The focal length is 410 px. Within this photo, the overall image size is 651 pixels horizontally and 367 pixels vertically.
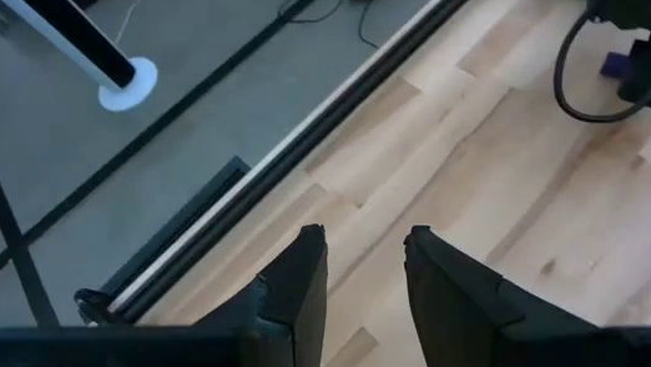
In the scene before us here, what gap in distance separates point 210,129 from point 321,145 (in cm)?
124.6

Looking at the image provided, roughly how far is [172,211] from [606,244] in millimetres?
1421

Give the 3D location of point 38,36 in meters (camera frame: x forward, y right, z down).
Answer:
(2.206, -1.589, -0.810)

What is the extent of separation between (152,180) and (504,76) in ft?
4.762

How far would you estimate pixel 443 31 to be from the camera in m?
0.525

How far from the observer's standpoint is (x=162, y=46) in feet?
6.313

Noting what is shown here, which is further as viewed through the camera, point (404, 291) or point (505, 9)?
point (505, 9)

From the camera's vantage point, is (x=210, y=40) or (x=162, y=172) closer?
(x=162, y=172)

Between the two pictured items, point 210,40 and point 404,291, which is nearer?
point 404,291

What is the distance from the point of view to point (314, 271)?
0.257 ft

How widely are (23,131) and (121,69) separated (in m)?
0.661

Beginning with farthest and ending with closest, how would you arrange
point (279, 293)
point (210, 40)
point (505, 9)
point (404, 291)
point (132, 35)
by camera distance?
point (132, 35), point (210, 40), point (505, 9), point (404, 291), point (279, 293)

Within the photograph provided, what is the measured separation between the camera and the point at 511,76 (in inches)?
18.72

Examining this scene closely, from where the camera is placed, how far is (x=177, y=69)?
6.017ft

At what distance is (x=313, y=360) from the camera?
81mm

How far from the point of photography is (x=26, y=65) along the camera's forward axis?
212.3 centimetres

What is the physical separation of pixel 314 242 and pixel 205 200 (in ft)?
2.680

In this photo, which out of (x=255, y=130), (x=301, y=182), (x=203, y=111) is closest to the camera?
(x=301, y=182)

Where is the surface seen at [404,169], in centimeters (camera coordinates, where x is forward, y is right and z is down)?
(46.0, 9.0, -1.6)

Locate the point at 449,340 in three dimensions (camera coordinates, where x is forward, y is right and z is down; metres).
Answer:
(0.076, 0.023, 0.029)

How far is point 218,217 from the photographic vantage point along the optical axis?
0.477m

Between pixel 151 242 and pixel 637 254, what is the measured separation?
0.812 meters

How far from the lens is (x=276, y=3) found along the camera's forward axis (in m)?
1.860
